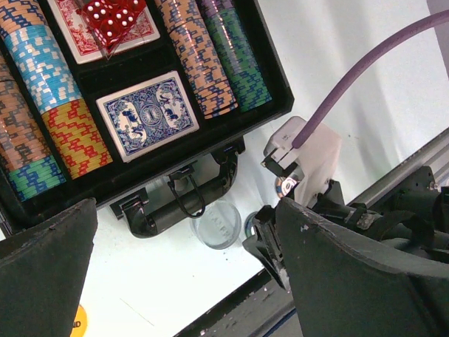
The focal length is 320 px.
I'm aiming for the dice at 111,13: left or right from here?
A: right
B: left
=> B
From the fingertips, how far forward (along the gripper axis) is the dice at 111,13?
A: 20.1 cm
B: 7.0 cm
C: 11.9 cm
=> A
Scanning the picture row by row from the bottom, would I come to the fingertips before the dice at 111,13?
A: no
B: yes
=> B
